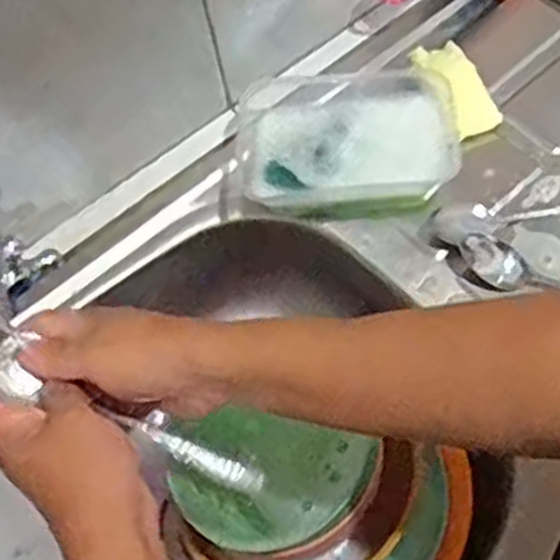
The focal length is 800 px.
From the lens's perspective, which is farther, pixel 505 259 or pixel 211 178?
pixel 211 178

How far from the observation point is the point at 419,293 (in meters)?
0.618

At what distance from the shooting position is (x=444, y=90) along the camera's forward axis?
2.138 ft

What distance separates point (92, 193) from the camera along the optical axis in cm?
65.5

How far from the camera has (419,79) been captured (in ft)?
2.137

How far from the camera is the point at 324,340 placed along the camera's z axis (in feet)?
1.311

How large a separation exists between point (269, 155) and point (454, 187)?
0.510ft

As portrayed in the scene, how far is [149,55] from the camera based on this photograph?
1.957ft

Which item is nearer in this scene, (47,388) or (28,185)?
(47,388)

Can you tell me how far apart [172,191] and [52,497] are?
323 millimetres

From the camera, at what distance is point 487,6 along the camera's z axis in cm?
74.3

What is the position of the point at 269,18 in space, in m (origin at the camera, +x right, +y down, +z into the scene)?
(-0.008, -0.217, 0.649)

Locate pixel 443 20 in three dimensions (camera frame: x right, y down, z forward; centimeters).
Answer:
(15.5, -24.7, 72.7)

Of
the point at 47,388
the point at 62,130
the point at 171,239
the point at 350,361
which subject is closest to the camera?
the point at 350,361

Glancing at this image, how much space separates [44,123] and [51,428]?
0.818 ft

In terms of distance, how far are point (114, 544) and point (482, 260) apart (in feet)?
1.099

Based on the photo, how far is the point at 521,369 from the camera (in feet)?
1.219

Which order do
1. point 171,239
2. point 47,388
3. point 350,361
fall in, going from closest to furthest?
point 350,361 < point 47,388 < point 171,239

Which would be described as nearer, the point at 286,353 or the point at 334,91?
the point at 286,353

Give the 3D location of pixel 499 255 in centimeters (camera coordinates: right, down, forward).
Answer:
(16.9, -1.9, 59.9)

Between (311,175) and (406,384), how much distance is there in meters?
0.296

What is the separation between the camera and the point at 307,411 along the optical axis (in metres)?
0.426

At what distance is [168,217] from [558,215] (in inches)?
12.62
